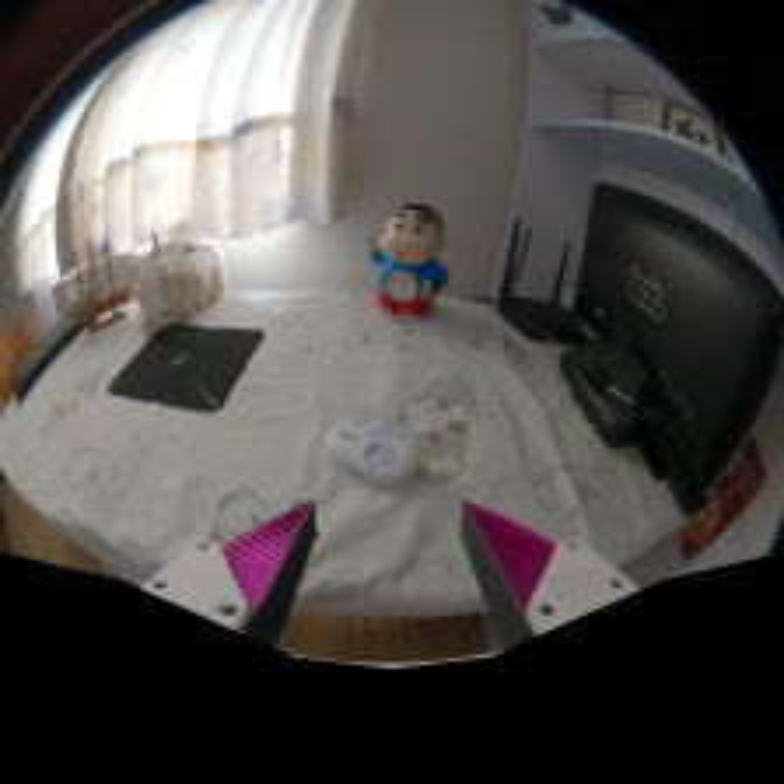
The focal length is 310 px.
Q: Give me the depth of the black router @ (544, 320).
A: It's 0.610 m away.
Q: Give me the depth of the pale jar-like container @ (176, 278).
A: It's 0.454 m away.
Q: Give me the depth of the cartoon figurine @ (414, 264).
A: It's 0.511 m away.
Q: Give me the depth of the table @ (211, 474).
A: It's 0.283 m away.
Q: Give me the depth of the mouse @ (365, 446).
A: It's 0.319 m away.
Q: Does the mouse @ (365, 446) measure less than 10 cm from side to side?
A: yep
